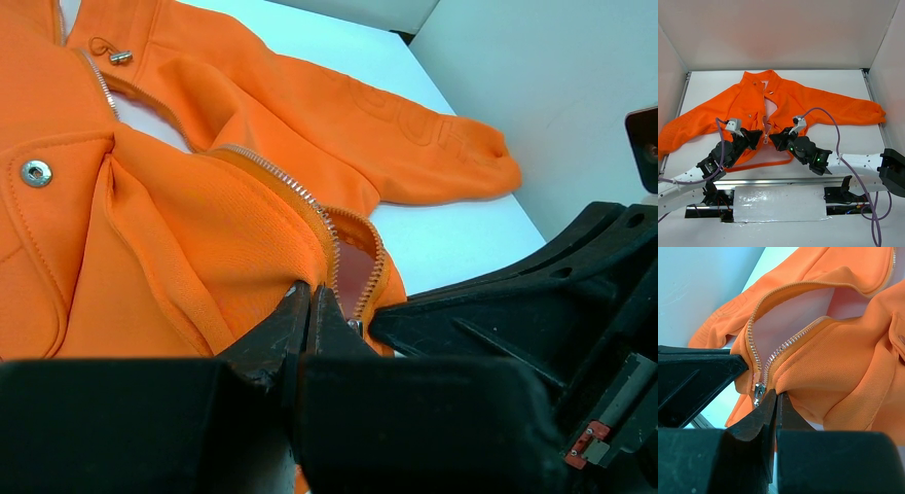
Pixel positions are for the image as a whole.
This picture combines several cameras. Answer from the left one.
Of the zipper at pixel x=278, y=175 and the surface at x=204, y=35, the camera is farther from the surface at x=204, y=35.
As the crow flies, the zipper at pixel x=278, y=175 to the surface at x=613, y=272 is 0.132 m.
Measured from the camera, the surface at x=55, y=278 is 0.209 m away.
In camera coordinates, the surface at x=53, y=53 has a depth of 0.329 m.
